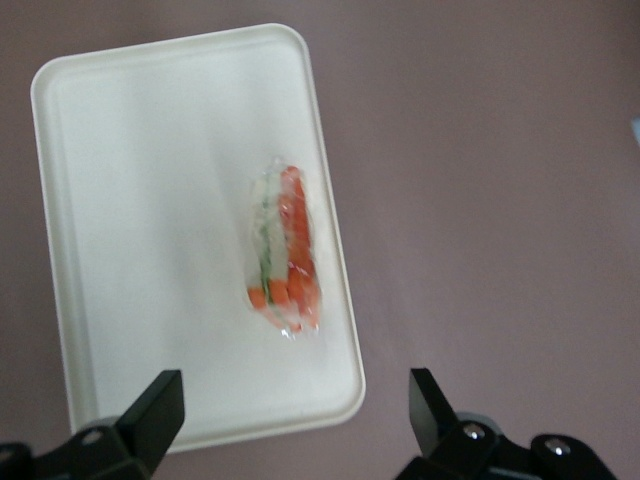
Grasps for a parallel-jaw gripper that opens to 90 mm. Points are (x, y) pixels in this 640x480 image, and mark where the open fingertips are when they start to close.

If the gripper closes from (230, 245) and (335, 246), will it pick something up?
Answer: Yes

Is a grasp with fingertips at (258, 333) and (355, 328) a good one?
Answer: No

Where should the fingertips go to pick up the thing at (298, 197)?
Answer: [[242, 248], [322, 242]]

